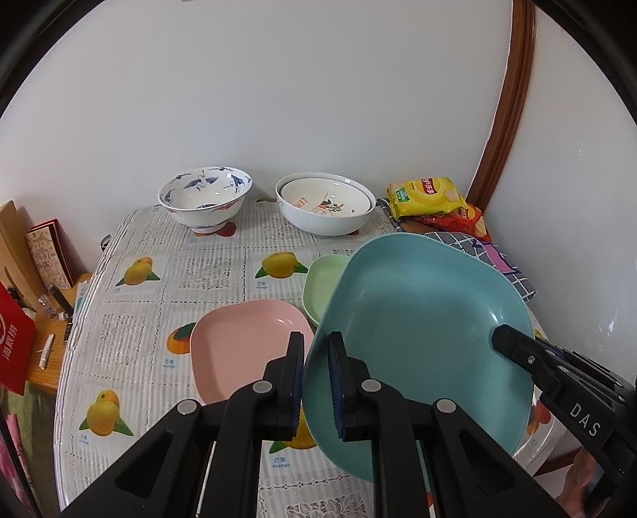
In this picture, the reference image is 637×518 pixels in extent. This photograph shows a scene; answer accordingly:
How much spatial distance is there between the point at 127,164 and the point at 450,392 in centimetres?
66.6

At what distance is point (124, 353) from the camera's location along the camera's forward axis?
0.24 m

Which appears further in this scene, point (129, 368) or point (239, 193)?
point (239, 193)

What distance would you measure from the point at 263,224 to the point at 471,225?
479 mm

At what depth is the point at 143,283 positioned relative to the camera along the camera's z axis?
0.32 metres

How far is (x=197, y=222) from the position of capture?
1.218 feet

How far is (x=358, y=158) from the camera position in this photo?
531 mm

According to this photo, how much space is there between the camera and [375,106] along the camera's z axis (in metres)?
0.44

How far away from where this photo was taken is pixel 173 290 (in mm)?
323

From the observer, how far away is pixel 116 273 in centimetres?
32.4

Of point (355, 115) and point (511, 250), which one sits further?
point (511, 250)

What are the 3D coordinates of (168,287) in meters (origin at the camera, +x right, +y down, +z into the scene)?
(-0.222, 0.016, 0.325)

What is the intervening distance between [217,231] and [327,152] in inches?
11.84

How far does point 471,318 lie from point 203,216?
1.256ft

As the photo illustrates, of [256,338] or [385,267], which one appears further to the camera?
[256,338]

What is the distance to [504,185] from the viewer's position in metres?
0.54

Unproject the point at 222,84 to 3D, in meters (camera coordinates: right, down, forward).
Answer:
(-0.181, -0.378, 0.346)
